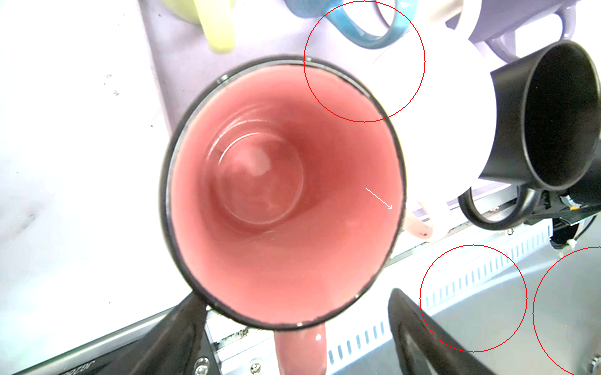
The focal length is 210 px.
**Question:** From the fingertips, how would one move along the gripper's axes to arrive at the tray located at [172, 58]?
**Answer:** 9.1 centimeters left, 9.5 centimeters up, 12.0 centimeters forward

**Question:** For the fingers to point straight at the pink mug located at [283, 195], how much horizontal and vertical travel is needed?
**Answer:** 0.9 centimeters left, 0.2 centimeters up

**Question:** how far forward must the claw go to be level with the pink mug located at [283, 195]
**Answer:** 8.8 centimeters

